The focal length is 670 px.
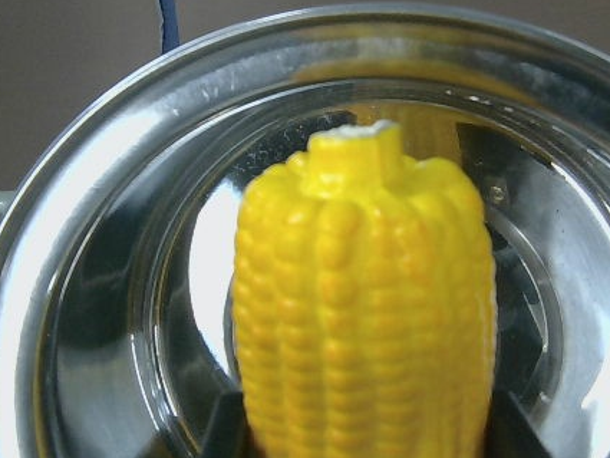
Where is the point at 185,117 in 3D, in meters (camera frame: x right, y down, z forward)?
(-0.031, -0.029, 0.174)

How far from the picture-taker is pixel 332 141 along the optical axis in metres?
0.129

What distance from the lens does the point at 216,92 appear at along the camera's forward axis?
16.8 centimetres

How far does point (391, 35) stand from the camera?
0.495ft

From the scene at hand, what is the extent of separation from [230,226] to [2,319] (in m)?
0.087

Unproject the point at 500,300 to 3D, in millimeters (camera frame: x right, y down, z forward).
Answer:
(75, 27, 257)

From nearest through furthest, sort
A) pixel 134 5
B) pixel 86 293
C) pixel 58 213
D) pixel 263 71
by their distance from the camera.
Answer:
pixel 263 71 → pixel 58 213 → pixel 86 293 → pixel 134 5

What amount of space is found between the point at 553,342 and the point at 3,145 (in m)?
0.264

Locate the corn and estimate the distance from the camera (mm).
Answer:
(362, 318), 127 mm

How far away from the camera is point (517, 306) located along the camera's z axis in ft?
0.837

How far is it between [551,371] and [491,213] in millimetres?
65

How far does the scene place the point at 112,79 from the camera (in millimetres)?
307

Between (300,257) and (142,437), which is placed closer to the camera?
(300,257)

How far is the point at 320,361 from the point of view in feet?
0.427

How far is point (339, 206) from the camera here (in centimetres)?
12.7

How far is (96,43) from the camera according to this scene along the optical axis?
1.001 ft

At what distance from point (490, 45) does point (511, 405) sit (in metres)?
0.079

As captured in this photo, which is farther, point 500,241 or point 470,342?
point 500,241
